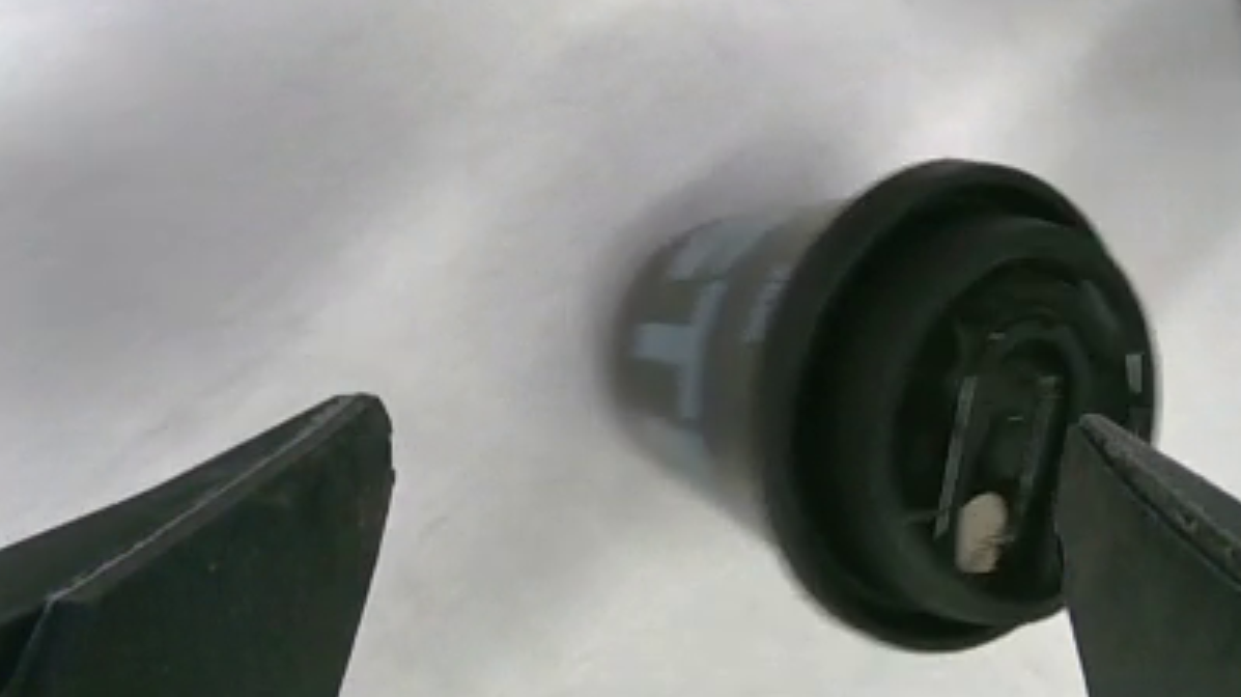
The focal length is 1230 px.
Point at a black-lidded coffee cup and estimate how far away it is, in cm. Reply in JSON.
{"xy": [866, 371], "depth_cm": 20.7}
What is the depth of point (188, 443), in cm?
24.6
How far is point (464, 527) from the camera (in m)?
0.277
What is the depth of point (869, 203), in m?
0.220
